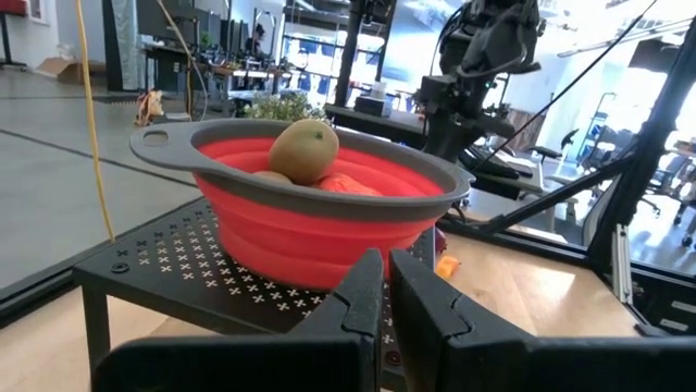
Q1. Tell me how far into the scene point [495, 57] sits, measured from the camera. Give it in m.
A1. 0.438 m

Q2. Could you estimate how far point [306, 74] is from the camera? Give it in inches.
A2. 180.2 in

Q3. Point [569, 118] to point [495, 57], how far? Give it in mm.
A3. 4604 mm

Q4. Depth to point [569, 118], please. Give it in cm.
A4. 423.7 cm

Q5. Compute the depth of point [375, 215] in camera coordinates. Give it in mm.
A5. 175 mm

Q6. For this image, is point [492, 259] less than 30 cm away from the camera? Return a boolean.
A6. False

